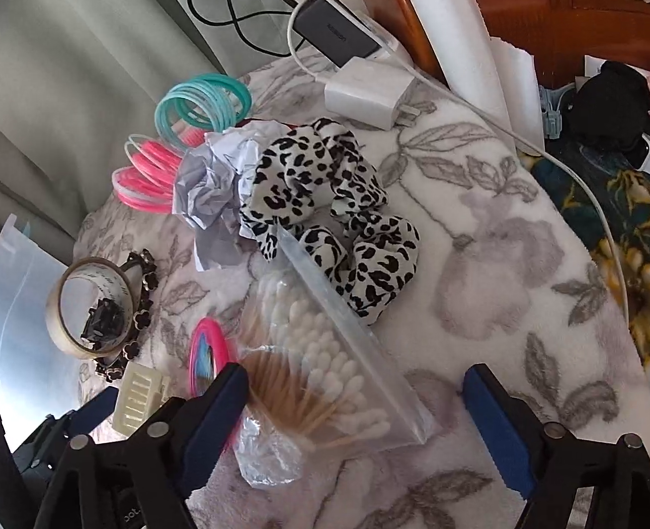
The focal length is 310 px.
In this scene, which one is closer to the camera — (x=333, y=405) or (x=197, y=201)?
(x=333, y=405)

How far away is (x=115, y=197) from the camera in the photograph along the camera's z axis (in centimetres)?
45.8

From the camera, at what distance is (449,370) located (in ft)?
0.361

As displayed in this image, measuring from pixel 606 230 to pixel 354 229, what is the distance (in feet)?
0.505

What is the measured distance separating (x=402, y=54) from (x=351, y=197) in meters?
0.162

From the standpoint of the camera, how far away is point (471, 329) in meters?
0.113

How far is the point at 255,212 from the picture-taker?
134mm

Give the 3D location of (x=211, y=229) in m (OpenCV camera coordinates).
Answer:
(-0.064, -0.020, 0.167)

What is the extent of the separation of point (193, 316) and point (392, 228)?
0.145 metres

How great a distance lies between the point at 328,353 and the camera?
3.88 inches

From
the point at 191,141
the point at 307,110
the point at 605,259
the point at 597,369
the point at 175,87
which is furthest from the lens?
the point at 307,110

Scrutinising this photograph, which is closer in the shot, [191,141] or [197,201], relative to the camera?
[197,201]

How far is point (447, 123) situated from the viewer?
0.562 ft

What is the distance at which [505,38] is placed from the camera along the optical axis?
17.2 cm

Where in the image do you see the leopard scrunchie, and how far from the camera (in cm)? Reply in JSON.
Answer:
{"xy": [337, 207], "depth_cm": 13.7}

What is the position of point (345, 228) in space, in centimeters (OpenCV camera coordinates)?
(0.9, -1.6, 13.9)

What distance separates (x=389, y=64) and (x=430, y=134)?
0.256ft

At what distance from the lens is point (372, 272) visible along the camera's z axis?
0.384 feet
